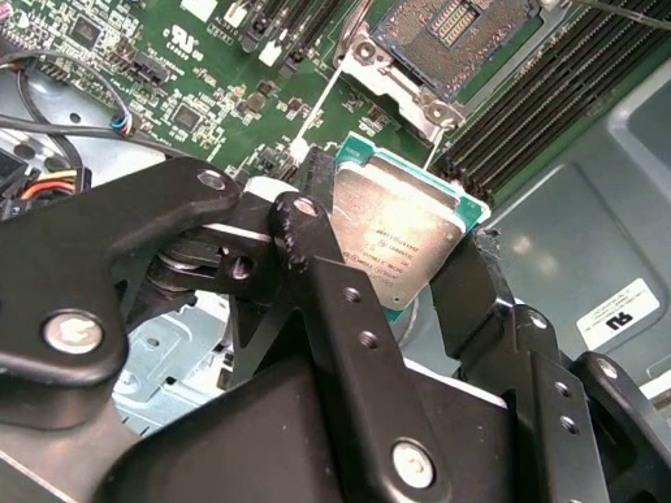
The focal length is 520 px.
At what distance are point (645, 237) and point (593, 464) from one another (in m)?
0.147

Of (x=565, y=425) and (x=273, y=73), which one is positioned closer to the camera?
(x=565, y=425)

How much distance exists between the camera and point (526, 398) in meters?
0.090

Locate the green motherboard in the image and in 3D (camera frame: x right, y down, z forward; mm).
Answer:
(194,59), at (-68, -93, 251)

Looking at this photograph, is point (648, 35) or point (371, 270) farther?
point (648, 35)

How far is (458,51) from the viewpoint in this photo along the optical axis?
0.777 feet

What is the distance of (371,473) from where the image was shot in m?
0.060

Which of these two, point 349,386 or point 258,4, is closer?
point 349,386

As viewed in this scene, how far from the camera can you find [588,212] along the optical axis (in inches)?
9.01

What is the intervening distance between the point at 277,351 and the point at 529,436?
0.046m

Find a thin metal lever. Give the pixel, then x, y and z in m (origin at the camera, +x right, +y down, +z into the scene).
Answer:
(628,13), at (0.119, -0.096, 0.199)

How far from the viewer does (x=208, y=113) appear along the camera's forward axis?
0.874ft

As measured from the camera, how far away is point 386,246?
0.497 ft

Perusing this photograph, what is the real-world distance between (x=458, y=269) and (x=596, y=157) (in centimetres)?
14.5

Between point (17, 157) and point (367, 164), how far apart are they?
0.179 m

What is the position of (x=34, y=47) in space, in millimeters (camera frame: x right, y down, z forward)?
(-145, -99, 252)

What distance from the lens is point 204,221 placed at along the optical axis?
0.345 ft

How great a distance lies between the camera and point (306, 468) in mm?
65

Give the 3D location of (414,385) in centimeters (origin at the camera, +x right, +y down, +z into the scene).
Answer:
(1.3, 2.2, 8.4)
